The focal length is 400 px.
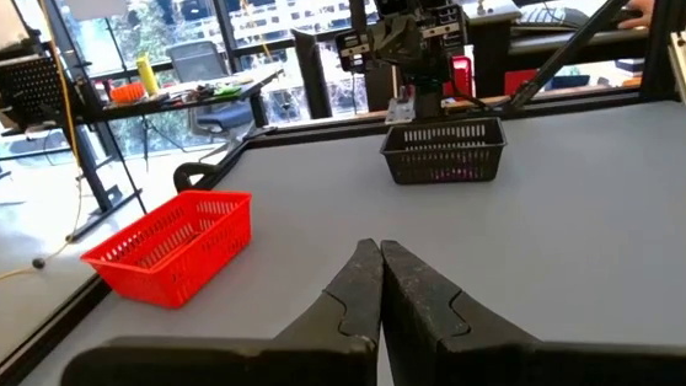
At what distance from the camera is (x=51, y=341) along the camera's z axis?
1.152ft

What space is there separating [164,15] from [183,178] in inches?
124.77

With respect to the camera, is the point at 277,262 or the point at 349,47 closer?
the point at 277,262

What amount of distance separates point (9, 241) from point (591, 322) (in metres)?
3.487

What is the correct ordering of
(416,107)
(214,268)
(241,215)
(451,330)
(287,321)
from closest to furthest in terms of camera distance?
(451,330), (287,321), (214,268), (241,215), (416,107)

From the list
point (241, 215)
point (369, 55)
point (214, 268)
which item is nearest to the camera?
point (214, 268)

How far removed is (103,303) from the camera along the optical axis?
40.4 centimetres

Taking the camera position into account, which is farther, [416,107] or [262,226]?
[416,107]

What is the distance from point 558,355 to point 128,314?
42.8cm

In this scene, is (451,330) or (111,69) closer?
(451,330)

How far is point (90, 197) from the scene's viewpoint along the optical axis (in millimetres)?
3157

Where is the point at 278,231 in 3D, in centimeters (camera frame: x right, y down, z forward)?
(-7.9, 4.7, 48.3)

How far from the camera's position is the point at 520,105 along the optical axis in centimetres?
69.2

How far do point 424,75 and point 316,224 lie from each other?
0.359m

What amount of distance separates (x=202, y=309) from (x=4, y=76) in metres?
2.419

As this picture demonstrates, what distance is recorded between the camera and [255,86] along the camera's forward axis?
83.91 inches

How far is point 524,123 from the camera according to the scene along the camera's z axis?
669 millimetres

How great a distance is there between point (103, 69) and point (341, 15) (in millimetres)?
2106

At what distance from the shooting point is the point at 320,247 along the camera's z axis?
17.02 inches

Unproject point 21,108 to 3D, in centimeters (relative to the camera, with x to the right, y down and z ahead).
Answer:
(-175.1, -45.9, 209.4)

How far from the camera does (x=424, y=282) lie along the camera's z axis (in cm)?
8.0

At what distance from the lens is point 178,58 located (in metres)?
3.148

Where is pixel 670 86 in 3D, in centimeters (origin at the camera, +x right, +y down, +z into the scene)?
(51.8, -16.8, 63.8)
